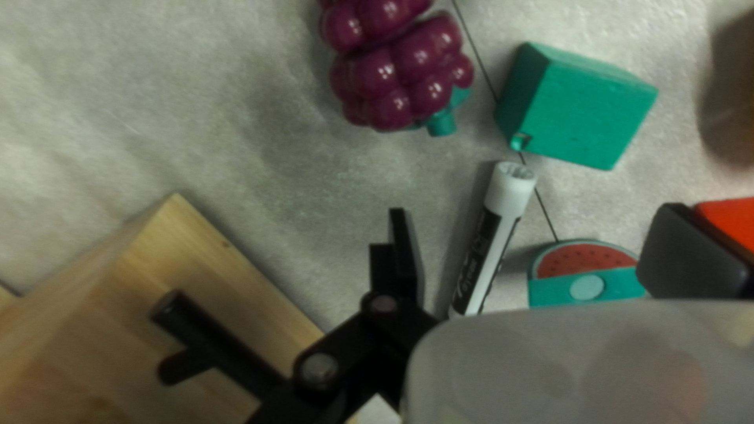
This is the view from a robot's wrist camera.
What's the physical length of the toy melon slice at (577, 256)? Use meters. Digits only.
0.044
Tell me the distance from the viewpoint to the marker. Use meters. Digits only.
0.176
